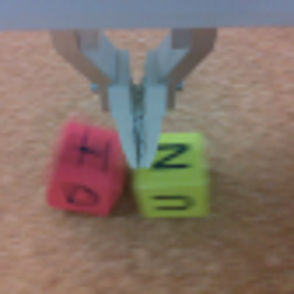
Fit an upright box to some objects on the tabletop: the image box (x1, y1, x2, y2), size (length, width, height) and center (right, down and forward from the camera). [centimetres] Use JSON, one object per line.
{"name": "red letter cube", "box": [49, 122, 126, 217], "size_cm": [4.6, 3.2, 4.3], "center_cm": [-3.0, 1.4, 20.7]}

